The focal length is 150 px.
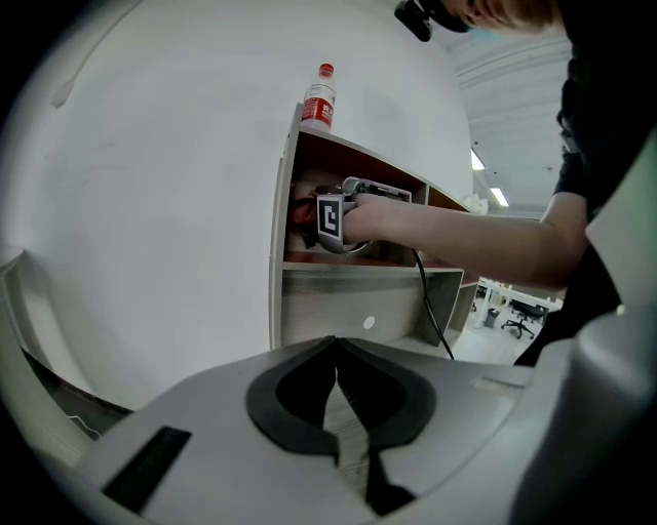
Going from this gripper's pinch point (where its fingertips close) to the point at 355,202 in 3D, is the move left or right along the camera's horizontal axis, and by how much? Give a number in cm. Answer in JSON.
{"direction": "right", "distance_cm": 2.6}

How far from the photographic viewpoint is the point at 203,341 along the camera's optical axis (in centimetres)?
31.8

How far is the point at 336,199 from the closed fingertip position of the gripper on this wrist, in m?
0.14

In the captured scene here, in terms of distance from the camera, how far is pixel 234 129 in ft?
0.81

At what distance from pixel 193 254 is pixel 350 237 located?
340 mm

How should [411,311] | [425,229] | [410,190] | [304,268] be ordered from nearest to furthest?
[425,229], [304,268], [410,190], [411,311]

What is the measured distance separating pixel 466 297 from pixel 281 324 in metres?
0.86

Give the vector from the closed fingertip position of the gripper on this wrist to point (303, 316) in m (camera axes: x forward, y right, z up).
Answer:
(0.294, -0.083, -0.096)

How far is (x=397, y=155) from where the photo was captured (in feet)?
1.35

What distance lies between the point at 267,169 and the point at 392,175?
28.0 cm

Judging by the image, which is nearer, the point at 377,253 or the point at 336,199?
the point at 336,199

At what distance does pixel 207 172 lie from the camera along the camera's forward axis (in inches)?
9.95

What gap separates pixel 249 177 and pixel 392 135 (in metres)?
0.44

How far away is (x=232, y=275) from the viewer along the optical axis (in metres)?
0.32

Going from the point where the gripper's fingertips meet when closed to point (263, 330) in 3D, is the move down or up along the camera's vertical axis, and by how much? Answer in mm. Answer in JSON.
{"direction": "down", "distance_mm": 132}

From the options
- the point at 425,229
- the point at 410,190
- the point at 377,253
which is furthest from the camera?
the point at 377,253

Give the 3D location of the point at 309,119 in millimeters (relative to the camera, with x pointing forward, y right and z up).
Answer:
(216, -38, 253)

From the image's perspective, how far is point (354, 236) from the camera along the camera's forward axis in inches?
7.70

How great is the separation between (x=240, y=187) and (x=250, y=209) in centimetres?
5.5

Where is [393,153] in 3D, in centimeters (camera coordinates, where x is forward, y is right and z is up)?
(40.4, 19.5, 33.8)

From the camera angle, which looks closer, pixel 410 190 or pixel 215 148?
pixel 215 148

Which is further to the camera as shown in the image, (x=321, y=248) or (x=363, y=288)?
(x=363, y=288)

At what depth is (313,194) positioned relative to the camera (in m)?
0.28

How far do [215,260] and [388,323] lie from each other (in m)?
0.59

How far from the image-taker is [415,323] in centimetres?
62.8

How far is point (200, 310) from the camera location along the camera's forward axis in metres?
0.30

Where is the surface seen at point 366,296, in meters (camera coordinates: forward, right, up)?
(0.475, 0.114, -0.112)
